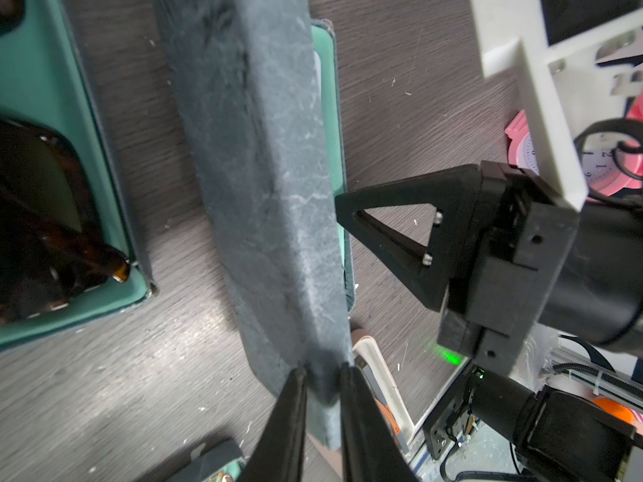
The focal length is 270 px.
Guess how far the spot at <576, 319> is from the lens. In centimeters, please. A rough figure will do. about 11 centimeters
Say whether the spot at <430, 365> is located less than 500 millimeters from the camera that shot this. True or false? true
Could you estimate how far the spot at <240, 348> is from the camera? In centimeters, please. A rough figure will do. about 16 centimeters
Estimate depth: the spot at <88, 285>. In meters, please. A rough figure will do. about 0.11 meters
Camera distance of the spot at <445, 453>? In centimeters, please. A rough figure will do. about 37 centimeters
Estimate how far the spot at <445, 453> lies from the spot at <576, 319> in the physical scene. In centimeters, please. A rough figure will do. about 36 centimeters
